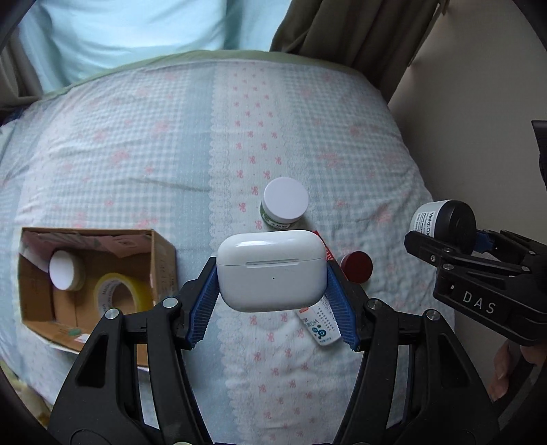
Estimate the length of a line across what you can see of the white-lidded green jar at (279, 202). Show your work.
Actual span ≈ 6.5 cm
Opposite edges: (262, 198), (306, 210)
Apparent span = √((306 - 262)² + (210 - 198)²) = 46 px
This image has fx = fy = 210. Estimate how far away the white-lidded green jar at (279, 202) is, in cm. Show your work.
Depth = focal length · actual span / apparent span = 210 · 6.5 / 46 = 29.7 cm
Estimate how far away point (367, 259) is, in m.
0.308
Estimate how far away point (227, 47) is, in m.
0.685
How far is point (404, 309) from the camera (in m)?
0.313
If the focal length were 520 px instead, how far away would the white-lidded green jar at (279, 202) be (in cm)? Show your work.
Depth = focal length · actual span / apparent span = 520 · 6.5 / 46 = 73.5 cm
